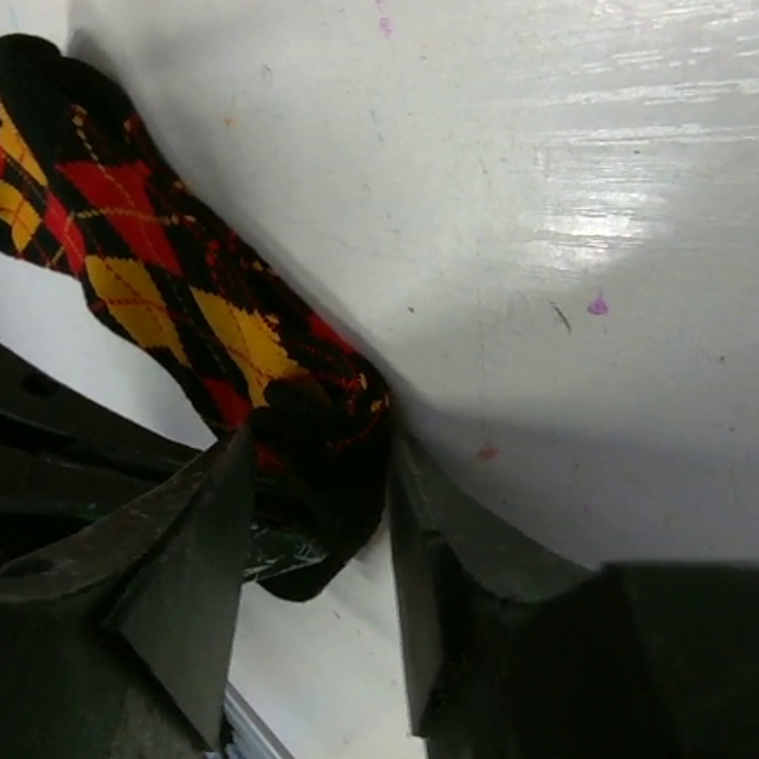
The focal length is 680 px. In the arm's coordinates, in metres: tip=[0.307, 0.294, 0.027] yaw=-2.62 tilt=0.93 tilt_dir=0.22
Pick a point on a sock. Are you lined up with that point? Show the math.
Sock: pixel (59, 173)
Where the gripper would land, going straight down: (319, 445)
Error right in the image ~ -0.096 m
Error up in the image ~ 0.036 m
Image right, in the arm's axes = (cos(yaw), sin(yaw)) = (cos(-2.62), sin(-2.62)) = (-0.867, -0.498)
Image up, in the arm's axes = (-sin(yaw), cos(yaw)) = (0.498, -0.867)
Move = error right * image right + error up * image up = -0.096 * (-0.867, -0.498) + 0.036 * (0.498, -0.867) = (0.101, 0.017) m
Goal = tip + move = (0.307, 0.294) + (0.101, 0.017) = (0.408, 0.311) m
Distance to move = sqrt(0.101**2 + 0.017**2) = 0.102 m
Lined up (within 0.02 m)? 0.102 >= 0.02, so no
